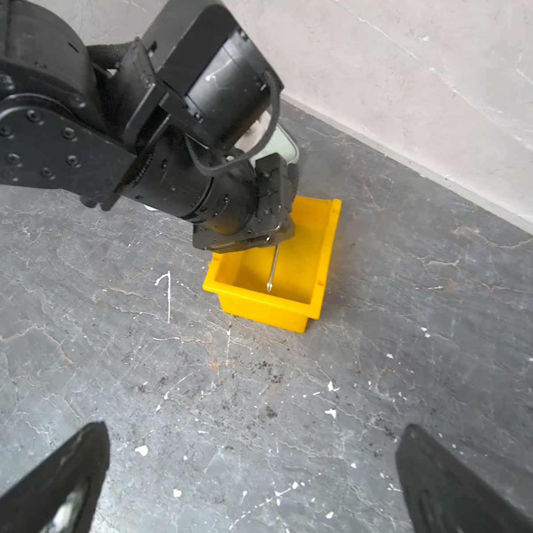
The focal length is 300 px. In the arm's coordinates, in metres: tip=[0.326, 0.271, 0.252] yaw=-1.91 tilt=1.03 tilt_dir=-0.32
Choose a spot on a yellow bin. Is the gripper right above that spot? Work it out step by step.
Yellow bin: pixel (293, 306)
Where the gripper would land: (260, 454)
Gap right in the picture ~ 0.035 m
Gap up in the picture ~ 0.114 m
Picture right, in the arm's axes = (cos(yaw), sin(yaw)) = (cos(-1.91), sin(-1.91)) = (-0.333, -0.943)
Picture up, in the arm's axes = (-sin(yaw), cos(yaw)) = (0.943, -0.333)
Move = gap right * picture right + gap up * picture up = 0.035 * (-0.333, -0.943) + 0.114 * (0.943, -0.333) = (0.096, -0.071) m
Goal = tip + move = (0.326, 0.271) + (0.096, -0.071) = (0.422, 0.200) m
Distance to move = sqrt(0.096**2 + (-0.071)**2) = 0.119 m
Lined up (within 0.02 m)? 0.119 >= 0.02, so no
